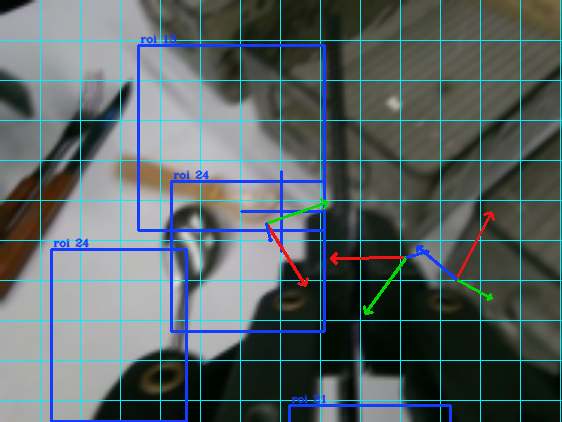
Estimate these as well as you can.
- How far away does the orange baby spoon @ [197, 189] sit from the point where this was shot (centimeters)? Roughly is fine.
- 26 cm.
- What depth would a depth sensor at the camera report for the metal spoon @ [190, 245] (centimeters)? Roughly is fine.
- 23 cm.
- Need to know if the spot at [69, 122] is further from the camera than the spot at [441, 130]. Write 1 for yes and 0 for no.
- 1
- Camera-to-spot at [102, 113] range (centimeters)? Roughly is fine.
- 33 cm.
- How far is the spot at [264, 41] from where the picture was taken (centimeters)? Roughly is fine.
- 25 cm.
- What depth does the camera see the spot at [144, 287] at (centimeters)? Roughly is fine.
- 24 cm.
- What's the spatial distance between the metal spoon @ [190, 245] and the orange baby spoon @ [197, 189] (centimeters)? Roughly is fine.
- 4 cm.
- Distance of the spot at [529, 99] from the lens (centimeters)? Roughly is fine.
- 17 cm.
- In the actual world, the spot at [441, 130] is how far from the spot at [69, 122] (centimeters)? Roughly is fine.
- 30 cm.
